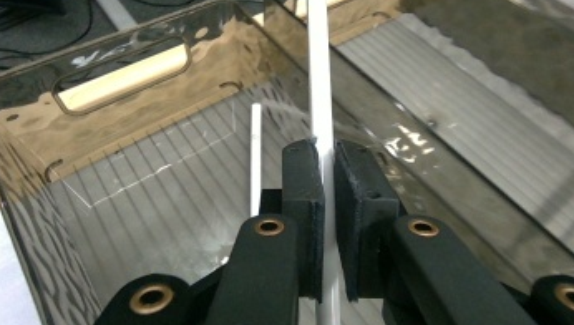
Of pixel x=4, y=83 and the white chopstick at x=319, y=73, which lies nearer to the camera?
The white chopstick at x=319, y=73.
Of pixel x=213, y=63 and pixel x=93, y=32, which lies nearer to the camera?
Pixel x=213, y=63.
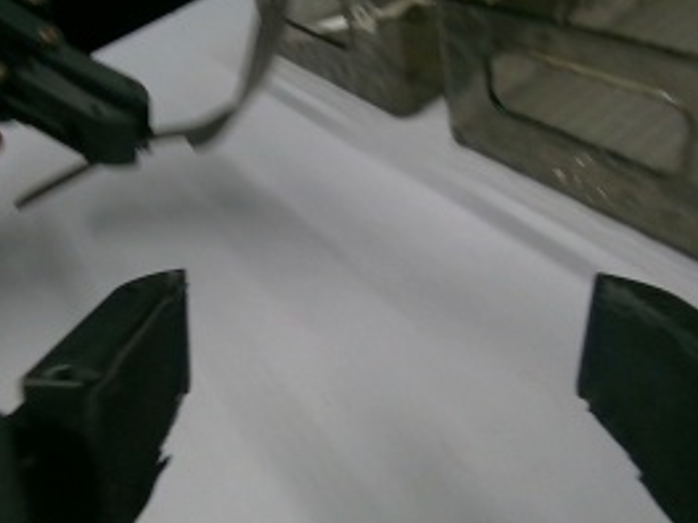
Of pixel x=25, y=120 and pixel x=329, y=318, which lies nearer to the camera?
Pixel x=25, y=120.
Of pixel x=622, y=233 and pixel x=408, y=468, which lies nearer to the camera?
Pixel x=408, y=468.
